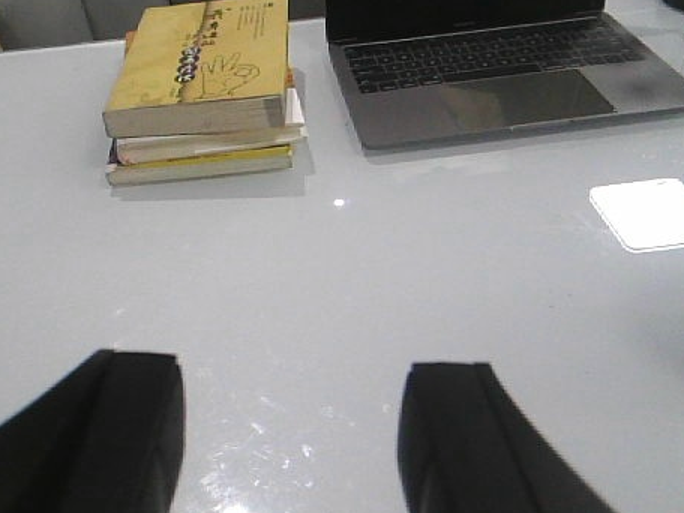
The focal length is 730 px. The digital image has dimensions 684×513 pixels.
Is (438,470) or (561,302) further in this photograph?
(561,302)

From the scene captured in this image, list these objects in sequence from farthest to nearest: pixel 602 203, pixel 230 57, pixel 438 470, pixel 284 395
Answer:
pixel 230 57, pixel 602 203, pixel 284 395, pixel 438 470

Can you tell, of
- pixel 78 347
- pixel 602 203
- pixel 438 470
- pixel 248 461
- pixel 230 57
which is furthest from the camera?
pixel 230 57

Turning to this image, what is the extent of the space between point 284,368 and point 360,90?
0.339 meters

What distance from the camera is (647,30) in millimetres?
790

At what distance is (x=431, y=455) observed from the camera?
3.64 inches

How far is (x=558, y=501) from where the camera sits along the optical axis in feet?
0.272

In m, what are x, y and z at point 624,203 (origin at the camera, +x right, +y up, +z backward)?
(0.209, 0.040, -0.563)

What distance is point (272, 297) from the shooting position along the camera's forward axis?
0.495 metres

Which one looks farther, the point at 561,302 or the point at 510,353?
the point at 561,302

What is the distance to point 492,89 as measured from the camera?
68.7cm

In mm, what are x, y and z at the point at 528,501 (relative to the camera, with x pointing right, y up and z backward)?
(20, -27, -83)

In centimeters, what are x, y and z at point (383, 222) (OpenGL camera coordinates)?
(3.1, 2.5, -55.5)

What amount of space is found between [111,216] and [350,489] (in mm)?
305

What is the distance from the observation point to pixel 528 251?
0.525 metres

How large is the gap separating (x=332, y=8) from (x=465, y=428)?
721 millimetres

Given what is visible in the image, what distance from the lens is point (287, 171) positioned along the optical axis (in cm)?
61.3

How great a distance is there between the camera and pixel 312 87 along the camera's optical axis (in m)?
0.724

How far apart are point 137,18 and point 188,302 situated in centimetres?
72.2

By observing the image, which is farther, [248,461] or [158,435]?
[248,461]

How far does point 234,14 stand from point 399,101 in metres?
0.183

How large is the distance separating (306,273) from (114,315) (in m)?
0.133

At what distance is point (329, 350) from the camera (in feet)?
1.503
